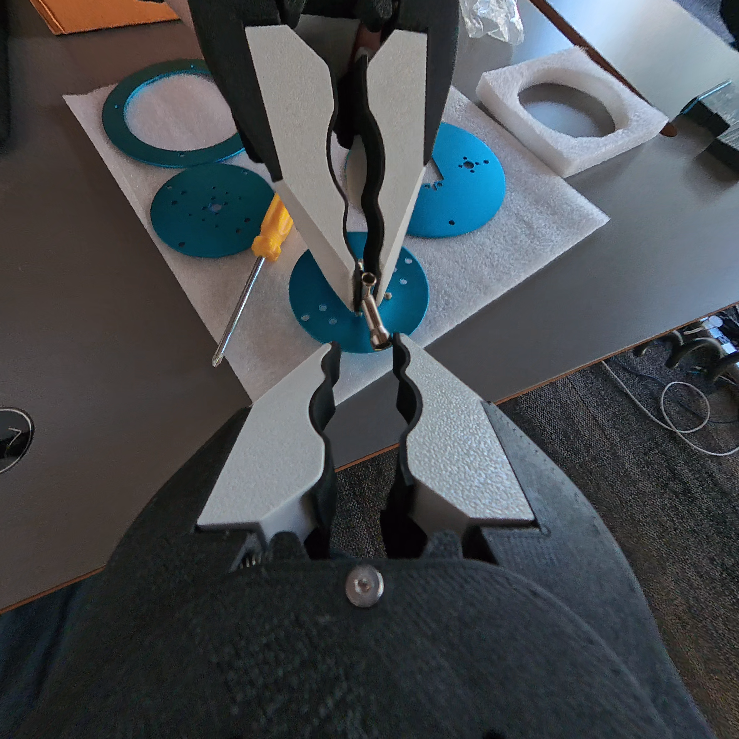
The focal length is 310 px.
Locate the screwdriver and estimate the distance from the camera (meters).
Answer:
[248,292], 0.181 meters

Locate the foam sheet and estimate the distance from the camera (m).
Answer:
[500, 248], 0.215 m

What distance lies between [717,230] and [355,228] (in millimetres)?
277

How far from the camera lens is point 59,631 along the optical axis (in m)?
0.236

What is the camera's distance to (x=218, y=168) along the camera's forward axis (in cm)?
21.9

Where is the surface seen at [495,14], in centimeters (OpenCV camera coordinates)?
(12.2, -34.3, 29.9)

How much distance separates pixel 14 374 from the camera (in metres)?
0.167

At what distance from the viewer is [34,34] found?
263 millimetres

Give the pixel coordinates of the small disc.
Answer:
[319, 287]

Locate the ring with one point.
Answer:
[115,132]

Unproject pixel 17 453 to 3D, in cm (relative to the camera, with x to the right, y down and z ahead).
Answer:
(-17.4, 4.2, 15.3)

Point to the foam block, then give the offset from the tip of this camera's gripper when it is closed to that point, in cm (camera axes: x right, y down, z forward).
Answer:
(579,132), offset (18.2, -19.1, 11.4)

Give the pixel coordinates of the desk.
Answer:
(557, 370)

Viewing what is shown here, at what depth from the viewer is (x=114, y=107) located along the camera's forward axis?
231 millimetres

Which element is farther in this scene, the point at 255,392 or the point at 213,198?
the point at 213,198

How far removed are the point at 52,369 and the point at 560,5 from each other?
57.6cm

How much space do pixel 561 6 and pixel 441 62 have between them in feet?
1.310

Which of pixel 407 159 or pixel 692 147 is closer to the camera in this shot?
pixel 407 159

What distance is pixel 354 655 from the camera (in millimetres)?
43

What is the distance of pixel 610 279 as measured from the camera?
0.215m

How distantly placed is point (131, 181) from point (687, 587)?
1.306 meters

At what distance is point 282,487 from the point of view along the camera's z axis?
7.0 cm

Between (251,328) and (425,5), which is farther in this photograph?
(251,328)
